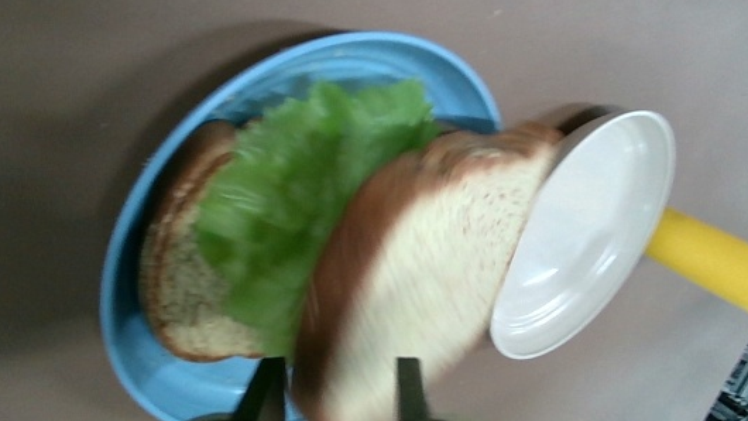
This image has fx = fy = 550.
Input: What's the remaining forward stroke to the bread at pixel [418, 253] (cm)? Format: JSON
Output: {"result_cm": 2.2}
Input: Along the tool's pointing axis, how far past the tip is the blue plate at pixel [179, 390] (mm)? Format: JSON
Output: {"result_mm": 76}
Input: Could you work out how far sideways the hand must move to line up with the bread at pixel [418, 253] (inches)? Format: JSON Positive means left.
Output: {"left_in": -1.0}
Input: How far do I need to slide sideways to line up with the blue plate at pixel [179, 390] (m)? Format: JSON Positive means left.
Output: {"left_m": 0.077}
